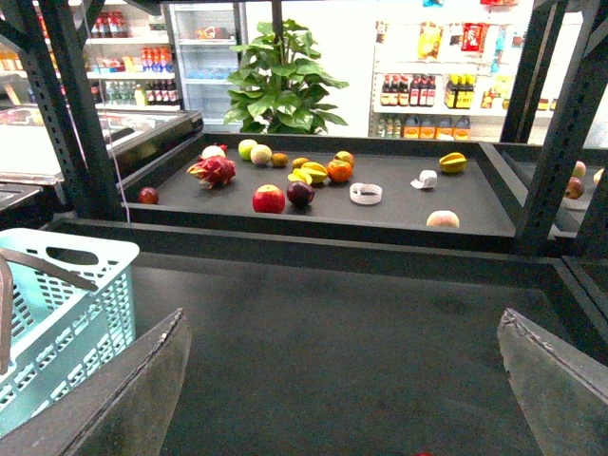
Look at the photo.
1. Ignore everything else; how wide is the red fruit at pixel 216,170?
3.5 inches.
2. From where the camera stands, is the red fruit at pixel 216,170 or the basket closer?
The basket.
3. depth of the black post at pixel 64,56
31.6 inches.
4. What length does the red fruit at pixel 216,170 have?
5.2 inches.
